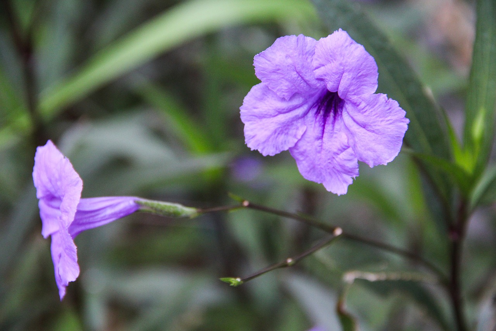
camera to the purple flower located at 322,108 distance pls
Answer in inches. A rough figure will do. 7 in
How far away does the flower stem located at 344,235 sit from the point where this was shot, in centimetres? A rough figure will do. 21 cm
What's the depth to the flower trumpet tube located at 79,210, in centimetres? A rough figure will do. 20 cm
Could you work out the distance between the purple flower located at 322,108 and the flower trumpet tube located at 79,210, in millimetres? 79 mm
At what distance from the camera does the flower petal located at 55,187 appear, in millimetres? 195 mm
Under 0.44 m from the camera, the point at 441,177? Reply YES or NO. YES
